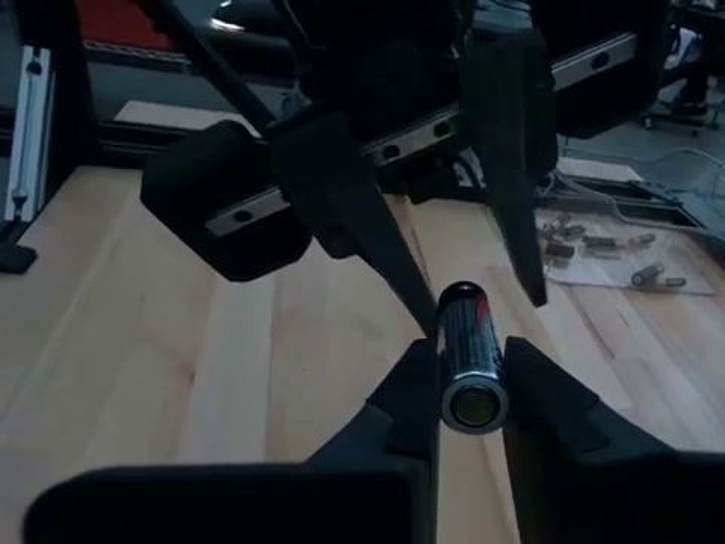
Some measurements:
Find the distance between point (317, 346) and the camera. 36.3 centimeters
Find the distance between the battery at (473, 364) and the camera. 9.1 centimeters
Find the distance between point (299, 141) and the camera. 15.5 centimeters
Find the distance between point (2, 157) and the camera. 50.9 centimeters
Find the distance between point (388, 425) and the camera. 6.7 centimeters
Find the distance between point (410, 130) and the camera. 17.2 centimeters
